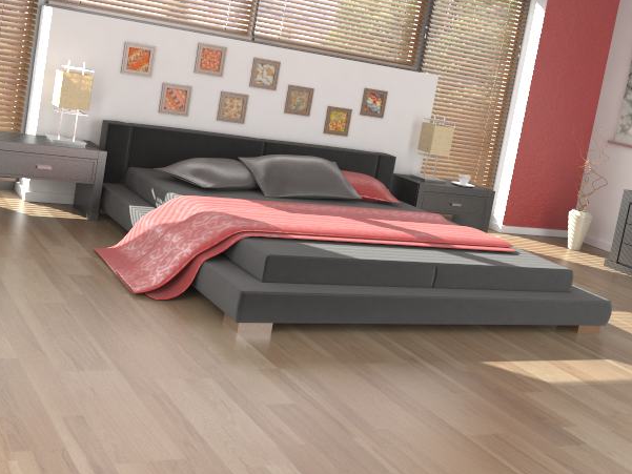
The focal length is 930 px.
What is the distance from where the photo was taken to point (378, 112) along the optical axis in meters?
6.86

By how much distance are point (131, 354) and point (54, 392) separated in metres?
0.49

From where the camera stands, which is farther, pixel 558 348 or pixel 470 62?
pixel 470 62

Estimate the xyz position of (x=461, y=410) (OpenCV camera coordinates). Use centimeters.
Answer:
(54, 65, 351)

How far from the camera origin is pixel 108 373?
3285mm

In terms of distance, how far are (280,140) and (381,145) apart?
843mm

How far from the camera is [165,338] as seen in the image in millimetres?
3741

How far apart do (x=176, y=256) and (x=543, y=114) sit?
4.37 meters

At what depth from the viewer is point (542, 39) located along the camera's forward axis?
7.53 m

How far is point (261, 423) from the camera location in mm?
3084

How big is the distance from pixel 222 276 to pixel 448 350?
107 centimetres

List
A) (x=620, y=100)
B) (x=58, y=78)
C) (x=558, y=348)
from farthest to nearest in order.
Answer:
(x=620, y=100) → (x=58, y=78) → (x=558, y=348)

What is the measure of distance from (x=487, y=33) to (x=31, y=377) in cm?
537

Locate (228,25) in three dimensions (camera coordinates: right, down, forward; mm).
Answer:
(-607, -1471, 6439)

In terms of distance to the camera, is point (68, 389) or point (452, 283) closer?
point (68, 389)

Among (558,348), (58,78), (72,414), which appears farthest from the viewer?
(58,78)

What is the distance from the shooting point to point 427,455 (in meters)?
3.05

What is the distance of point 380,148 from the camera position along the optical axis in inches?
274

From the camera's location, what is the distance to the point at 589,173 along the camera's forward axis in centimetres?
805

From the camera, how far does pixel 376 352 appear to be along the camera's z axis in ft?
13.2

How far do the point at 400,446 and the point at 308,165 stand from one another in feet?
9.97

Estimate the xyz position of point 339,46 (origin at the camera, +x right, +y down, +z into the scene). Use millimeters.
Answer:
(172, -1417, 6873)

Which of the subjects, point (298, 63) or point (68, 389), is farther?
point (298, 63)
